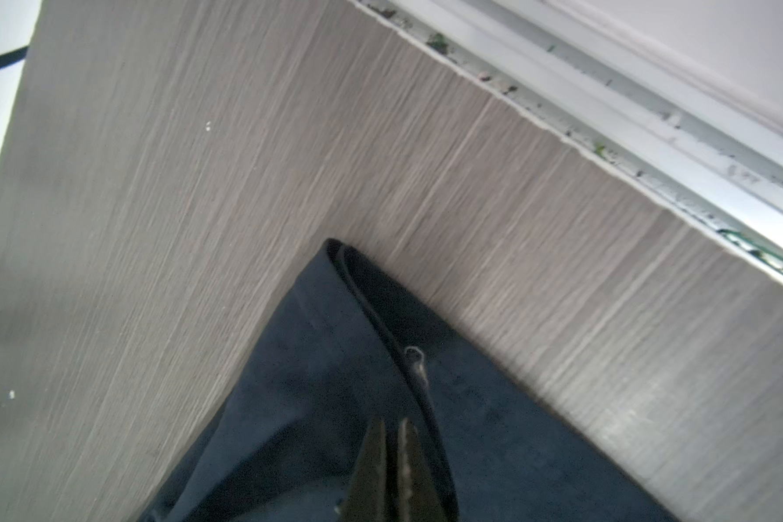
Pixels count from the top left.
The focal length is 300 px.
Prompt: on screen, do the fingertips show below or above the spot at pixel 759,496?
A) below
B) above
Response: B

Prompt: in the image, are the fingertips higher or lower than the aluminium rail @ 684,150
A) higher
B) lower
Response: B

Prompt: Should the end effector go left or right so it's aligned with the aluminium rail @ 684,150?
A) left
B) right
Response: B

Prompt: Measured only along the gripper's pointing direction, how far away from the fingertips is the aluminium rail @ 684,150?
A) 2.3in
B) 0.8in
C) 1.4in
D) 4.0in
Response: A

